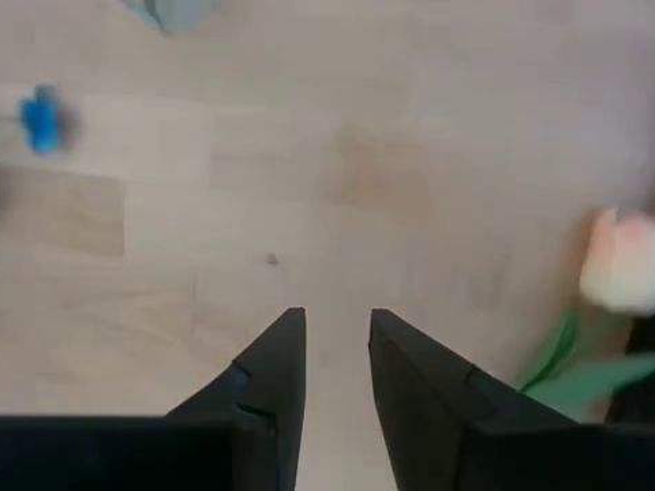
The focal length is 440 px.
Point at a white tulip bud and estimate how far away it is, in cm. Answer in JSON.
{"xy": [627, 278], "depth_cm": 21.0}
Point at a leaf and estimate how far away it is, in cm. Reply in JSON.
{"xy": [592, 381], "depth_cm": 23.0}
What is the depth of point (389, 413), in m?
0.089
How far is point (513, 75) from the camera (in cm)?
21.7
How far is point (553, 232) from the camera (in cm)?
22.9
